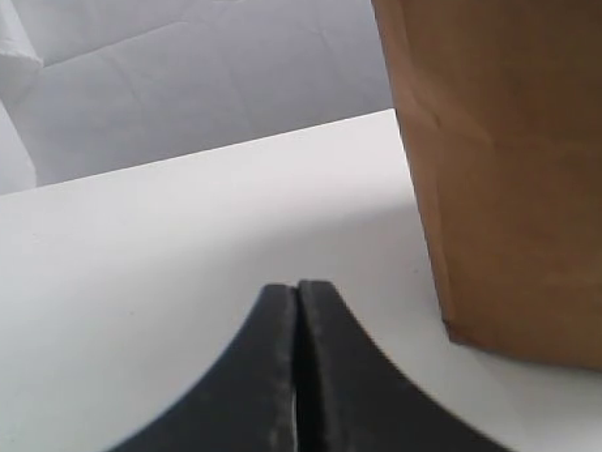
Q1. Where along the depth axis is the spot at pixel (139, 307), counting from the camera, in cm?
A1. 47.3 centimeters

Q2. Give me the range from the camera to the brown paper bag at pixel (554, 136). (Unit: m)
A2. 0.253 meters

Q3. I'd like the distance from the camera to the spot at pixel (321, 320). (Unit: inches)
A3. 4.0 inches

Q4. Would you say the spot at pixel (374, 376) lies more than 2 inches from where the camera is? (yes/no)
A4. yes

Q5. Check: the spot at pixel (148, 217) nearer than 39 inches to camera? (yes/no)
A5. yes

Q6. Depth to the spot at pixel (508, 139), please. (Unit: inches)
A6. 10.3 inches

